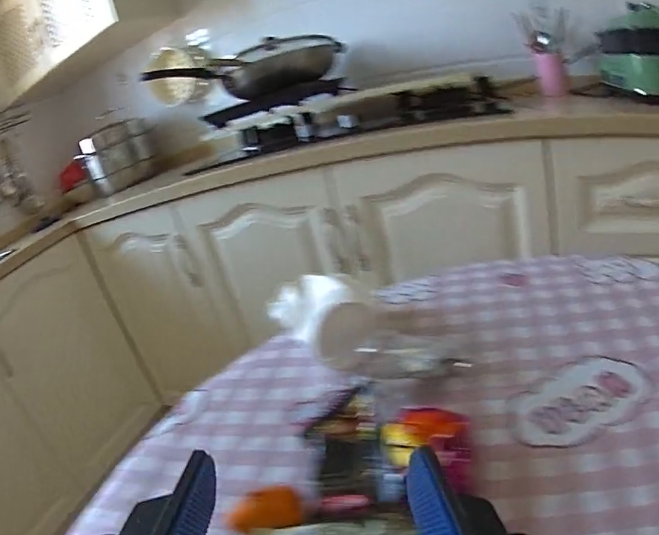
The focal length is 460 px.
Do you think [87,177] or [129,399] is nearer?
[129,399]

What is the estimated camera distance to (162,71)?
0.961 meters

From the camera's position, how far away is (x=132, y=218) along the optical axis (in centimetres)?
110.7

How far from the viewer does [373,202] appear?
86.0cm

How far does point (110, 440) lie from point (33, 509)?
0.345 metres

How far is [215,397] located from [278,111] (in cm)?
86.9

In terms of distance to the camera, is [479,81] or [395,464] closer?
[395,464]

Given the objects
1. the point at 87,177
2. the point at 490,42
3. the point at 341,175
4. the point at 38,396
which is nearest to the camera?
the point at 341,175

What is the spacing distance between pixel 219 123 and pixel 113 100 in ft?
2.926

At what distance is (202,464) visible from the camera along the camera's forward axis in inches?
4.08

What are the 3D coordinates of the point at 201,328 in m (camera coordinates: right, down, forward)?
(-0.345, 0.161, 1.199)

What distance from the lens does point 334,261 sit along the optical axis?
37.47 inches

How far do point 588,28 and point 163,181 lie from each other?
4.068ft

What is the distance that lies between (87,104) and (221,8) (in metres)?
0.775

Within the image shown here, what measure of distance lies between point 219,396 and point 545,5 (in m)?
1.276

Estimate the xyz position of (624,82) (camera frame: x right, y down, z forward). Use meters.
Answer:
(0.601, -0.409, 0.746)

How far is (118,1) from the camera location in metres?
1.133

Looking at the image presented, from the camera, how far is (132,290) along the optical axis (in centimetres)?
123.5

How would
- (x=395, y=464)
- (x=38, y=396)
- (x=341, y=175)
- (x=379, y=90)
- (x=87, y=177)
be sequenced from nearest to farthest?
(x=395, y=464) → (x=341, y=175) → (x=379, y=90) → (x=38, y=396) → (x=87, y=177)

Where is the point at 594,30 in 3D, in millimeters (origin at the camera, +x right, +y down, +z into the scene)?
(719, -687, 982)

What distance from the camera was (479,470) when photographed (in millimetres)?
205

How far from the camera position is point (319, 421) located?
0.832ft
